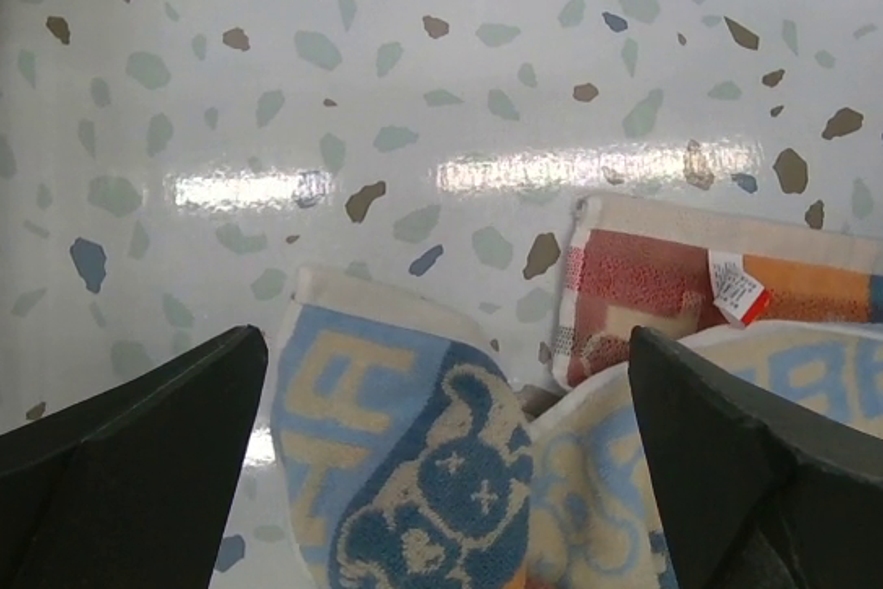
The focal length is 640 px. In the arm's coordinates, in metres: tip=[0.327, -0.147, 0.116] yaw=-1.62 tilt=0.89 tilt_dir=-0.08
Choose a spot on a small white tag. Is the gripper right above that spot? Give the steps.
Small white tag: pixel (740, 296)
Going straight down, the gripper lands at: (443, 311)
Offset right in the image ≈ 0.115 m
Offset up in the image ≈ 0.007 m
Image right, in the arm's axes = (cos(yaw), sin(yaw)) = (cos(-1.62), sin(-1.62)) = (-0.049, -0.999)
Image up, in the arm's axes = (-sin(yaw), cos(yaw)) = (0.999, -0.049)
Move = offset right * image right + offset up * image up = 0.115 * (-0.049, -0.999) + 0.007 * (0.999, -0.049) = (0.001, -0.115) m
Goal = tip + move = (0.327, -0.147) + (0.001, -0.115) = (0.328, -0.262) m
Length of the move = sqrt(0.001^2 + (-0.115)^2) = 0.115 m
Lined up (within 0.02 m)? 0.115 >= 0.02, so no
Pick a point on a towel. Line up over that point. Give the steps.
Towel: pixel (400, 438)
Going straight down, the gripper lands at: (443, 311)
Offset right in the image ≈ -0.016 m
Offset up in the image ≈ -0.045 m
Image right, in the arm's axes = (cos(yaw), sin(yaw)) = (cos(-1.62), sin(-1.62)) = (-0.049, -0.999)
Image up, in the arm's axes = (-sin(yaw), cos(yaw)) = (0.999, -0.049)
Move = offset right * image right + offset up * image up = -0.016 * (-0.049, -0.999) + (-0.045) * (0.999, -0.049) = (-0.044, 0.018) m
Goal = tip + move = (0.327, -0.147) + (-0.044, 0.018) = (0.283, -0.129) m
Length of the move = sqrt((-0.044)^2 + 0.018^2) = 0.048 m
Already lined up (within 0.02 m)? 0.048 >= 0.02, so no
